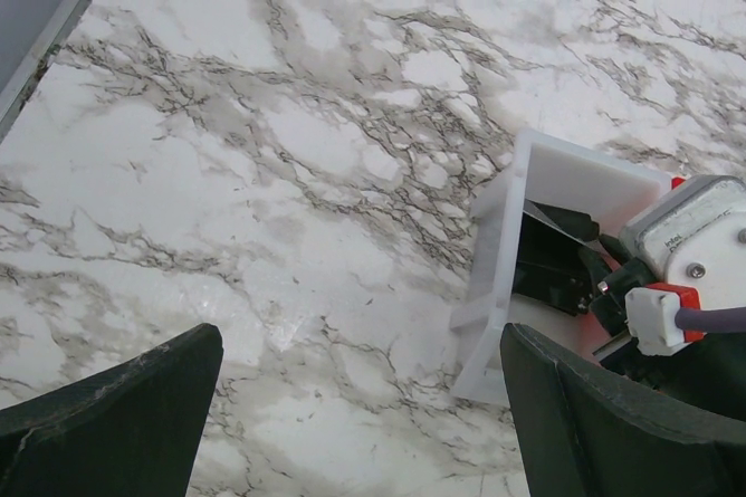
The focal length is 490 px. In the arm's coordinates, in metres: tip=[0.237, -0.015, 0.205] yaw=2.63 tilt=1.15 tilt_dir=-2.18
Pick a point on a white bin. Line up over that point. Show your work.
White bin: pixel (564, 175)
Going straight down, the gripper lands at: (315, 374)
Error right in the picture ≈ 0.170 m
Error up in the picture ≈ 0.139 m
Picture right, in the arm's axes = (cos(yaw), sin(yaw)) = (cos(2.63), sin(2.63)) = (-0.872, 0.490)
Picture up, in the arm's axes = (-sin(yaw), cos(yaw)) = (-0.490, -0.872)
Move = error right × picture right + error up × picture up = 0.170 × (-0.872, 0.490) + 0.139 × (-0.490, -0.872) = (-0.216, -0.038) m
Goal = tip + move = (0.237, -0.015) + (-0.216, -0.038) = (0.021, -0.053) m
Length of the move = √((-0.216)² + (-0.038)²) = 0.219 m
Lined up before moving (within 0.02 m)? 0.219 ≥ 0.02, so no
